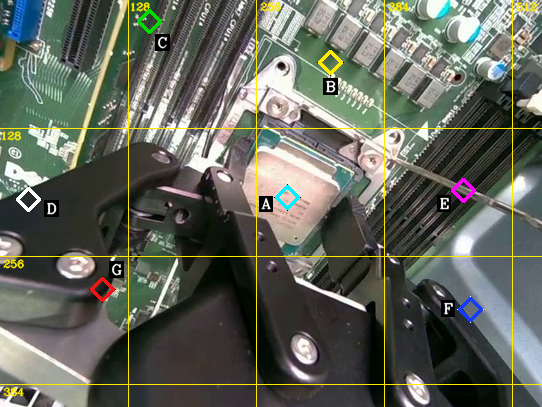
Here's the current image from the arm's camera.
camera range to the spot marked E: 10.7 cm.
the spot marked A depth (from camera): 15.1 cm.
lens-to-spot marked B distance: 12.7 cm.
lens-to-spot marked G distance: 6.1 cm.
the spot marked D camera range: 6.8 cm.
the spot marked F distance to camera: 14.9 cm.
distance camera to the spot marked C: 11.5 cm.
